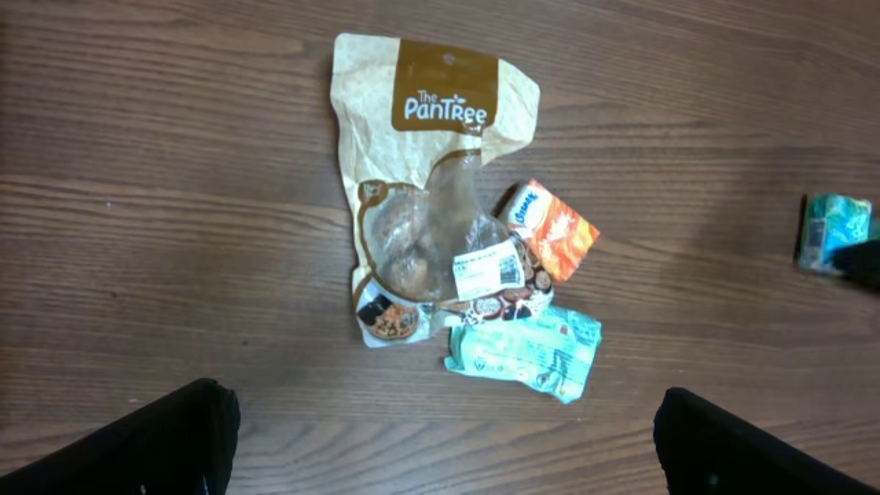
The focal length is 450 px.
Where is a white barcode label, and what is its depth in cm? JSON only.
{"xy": [487, 268], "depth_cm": 30.8}
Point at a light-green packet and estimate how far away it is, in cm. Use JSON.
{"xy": [536, 351], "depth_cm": 34.4}
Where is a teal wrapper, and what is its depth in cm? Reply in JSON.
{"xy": [835, 227], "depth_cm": 42.2}
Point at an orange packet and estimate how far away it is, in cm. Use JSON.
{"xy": [557, 234], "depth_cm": 35.0}
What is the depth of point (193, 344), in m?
0.312
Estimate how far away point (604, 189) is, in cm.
39.3
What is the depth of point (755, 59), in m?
0.438
